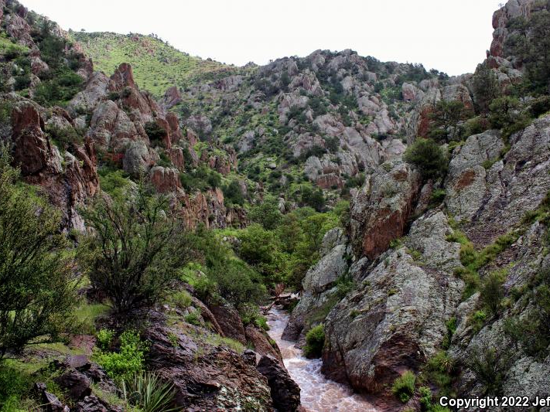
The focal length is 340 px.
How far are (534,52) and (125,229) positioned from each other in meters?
49.9

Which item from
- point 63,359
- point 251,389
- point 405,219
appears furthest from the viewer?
point 405,219

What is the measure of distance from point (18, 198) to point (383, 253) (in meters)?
22.4

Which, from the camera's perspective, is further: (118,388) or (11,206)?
(118,388)

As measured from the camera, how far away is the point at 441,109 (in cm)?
3176

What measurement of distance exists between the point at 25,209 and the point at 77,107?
42292 millimetres

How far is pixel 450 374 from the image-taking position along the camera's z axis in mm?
15449

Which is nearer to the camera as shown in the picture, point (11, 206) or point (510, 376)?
point (11, 206)

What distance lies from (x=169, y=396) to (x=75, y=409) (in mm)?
3659

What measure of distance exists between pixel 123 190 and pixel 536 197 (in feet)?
107

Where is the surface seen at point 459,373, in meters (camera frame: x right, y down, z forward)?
(8.19, 7.43, 15.08)

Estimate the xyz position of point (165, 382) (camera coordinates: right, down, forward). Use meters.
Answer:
(-4.09, 6.57, 12.71)

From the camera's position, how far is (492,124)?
27.3 metres

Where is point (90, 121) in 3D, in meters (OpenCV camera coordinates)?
(-23.15, -10.60, 42.91)

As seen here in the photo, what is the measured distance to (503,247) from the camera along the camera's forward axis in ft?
64.1

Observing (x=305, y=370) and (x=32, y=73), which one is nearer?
(x=305, y=370)

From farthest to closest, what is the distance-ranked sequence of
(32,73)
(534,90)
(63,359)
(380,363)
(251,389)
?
(32,73) → (534,90) → (380,363) → (251,389) → (63,359)

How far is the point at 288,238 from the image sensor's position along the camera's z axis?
56434mm

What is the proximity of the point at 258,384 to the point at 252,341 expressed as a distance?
7080 millimetres

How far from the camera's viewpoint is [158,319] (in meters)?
15.7

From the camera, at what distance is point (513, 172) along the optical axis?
23.1 metres

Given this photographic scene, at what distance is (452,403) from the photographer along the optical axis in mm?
14028

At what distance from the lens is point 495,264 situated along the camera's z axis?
62.0ft
